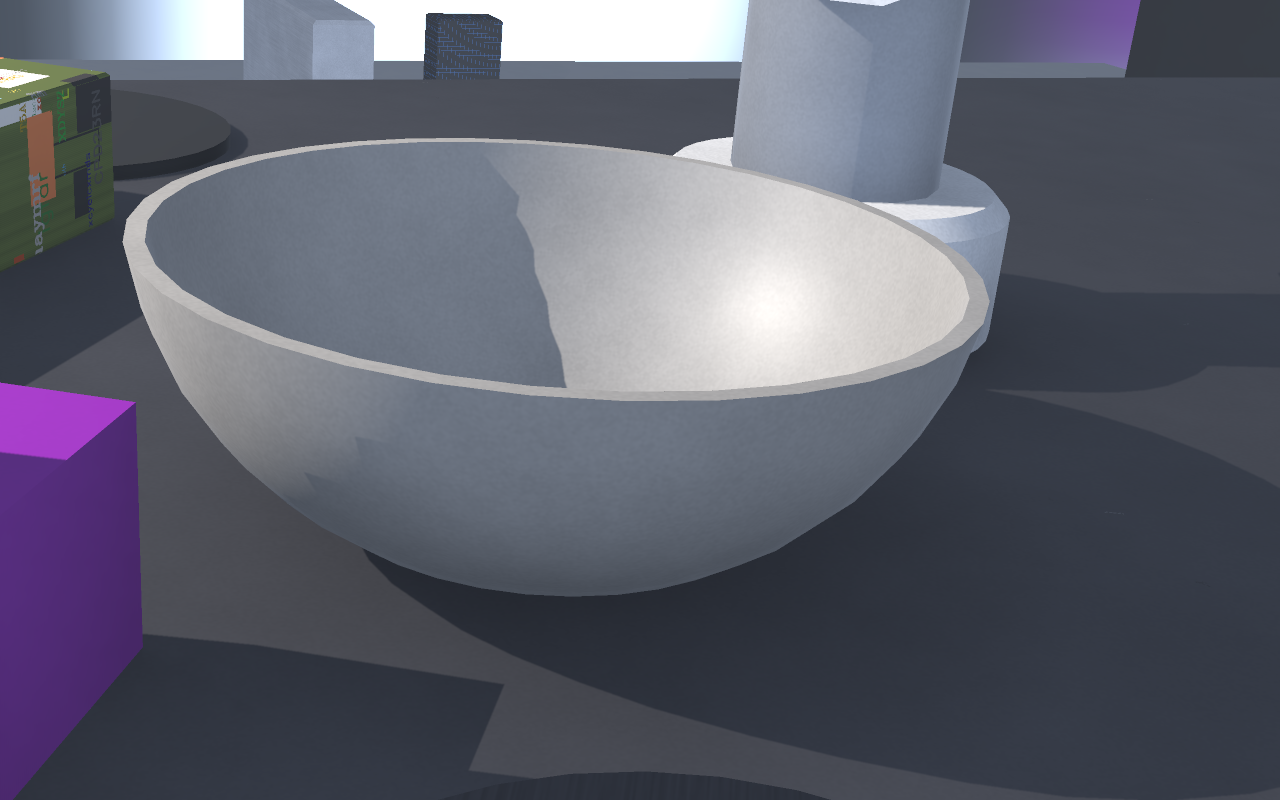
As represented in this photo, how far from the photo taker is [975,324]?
227 mm

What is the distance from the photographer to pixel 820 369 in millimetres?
280

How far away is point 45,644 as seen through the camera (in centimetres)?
18.5

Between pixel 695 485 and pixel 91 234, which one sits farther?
pixel 91 234

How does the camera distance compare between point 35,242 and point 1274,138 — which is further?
point 1274,138

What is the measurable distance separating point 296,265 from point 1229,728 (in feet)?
0.557

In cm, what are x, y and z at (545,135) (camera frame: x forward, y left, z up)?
(52.0, 3.1, 8.7)

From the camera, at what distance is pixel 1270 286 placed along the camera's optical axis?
17.04 inches

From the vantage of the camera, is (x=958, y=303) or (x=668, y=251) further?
(x=668, y=251)

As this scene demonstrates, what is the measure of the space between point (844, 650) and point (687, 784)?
3.79 inches

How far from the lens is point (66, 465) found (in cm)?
18.4

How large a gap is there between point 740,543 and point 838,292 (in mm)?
82

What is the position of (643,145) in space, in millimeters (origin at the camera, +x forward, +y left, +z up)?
(520, -1, 83)

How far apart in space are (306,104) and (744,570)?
1.087 feet

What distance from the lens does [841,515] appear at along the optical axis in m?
0.273

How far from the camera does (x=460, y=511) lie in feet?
0.656

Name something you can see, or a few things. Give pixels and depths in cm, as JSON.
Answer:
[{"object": "bowl", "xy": [558, 313], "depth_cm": 30.4}]

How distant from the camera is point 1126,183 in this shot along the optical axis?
21.04 inches
